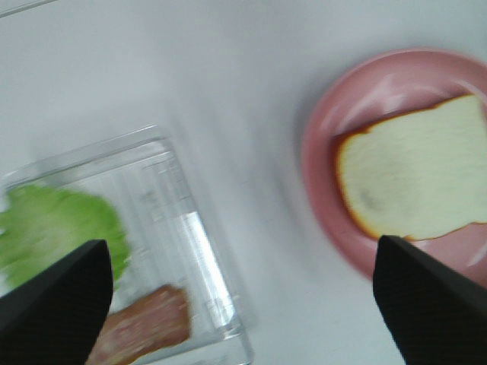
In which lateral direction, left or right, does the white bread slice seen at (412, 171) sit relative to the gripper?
right
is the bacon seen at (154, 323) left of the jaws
yes
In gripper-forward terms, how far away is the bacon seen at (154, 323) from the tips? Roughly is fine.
about 0.15m
